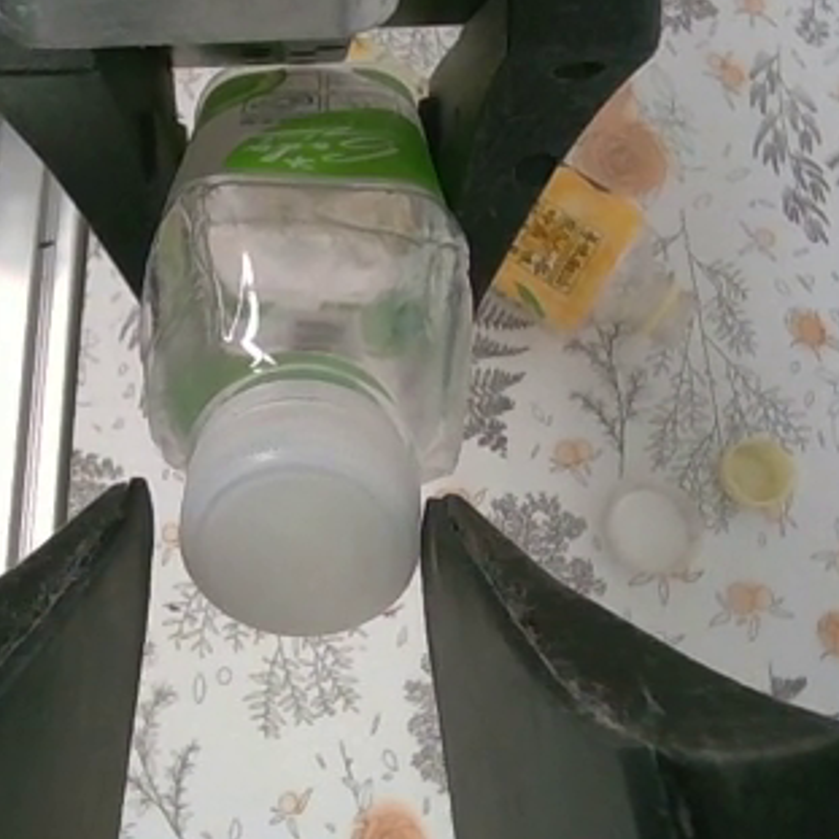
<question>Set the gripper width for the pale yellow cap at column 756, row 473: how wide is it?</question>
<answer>~3.3 centimeters</answer>
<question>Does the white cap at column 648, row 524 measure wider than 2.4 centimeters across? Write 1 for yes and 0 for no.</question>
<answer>1</answer>
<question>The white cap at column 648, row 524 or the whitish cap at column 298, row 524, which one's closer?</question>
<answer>the whitish cap</answer>
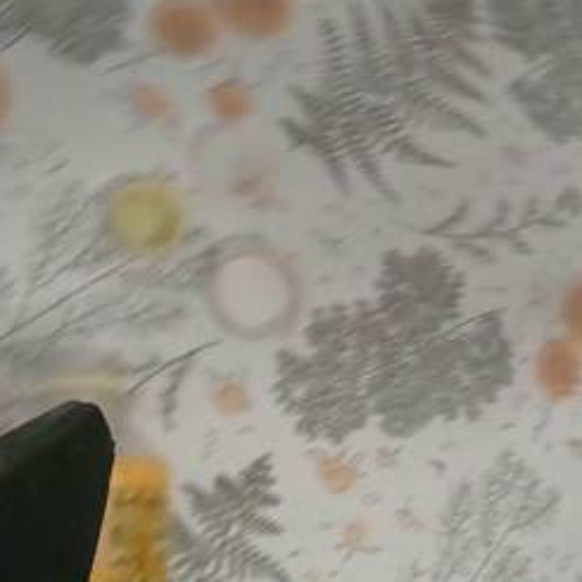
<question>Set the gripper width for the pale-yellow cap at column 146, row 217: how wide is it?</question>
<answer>~3.2 centimeters</answer>
